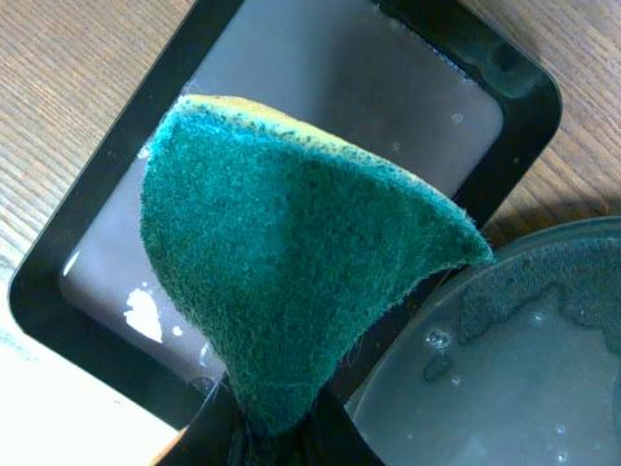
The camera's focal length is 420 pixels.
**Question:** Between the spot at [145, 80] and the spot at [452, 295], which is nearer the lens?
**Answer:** The spot at [145, 80]

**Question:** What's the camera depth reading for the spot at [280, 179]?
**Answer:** 58 mm

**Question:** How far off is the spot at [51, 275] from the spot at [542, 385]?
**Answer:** 322 mm

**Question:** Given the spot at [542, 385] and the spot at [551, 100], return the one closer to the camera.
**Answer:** The spot at [551, 100]

